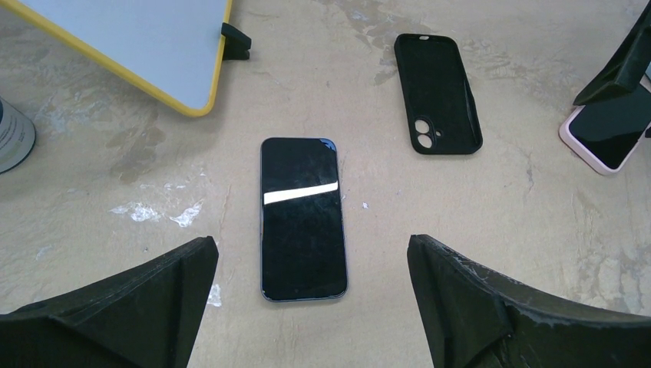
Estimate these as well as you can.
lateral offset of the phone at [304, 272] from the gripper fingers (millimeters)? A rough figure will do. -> 13 left
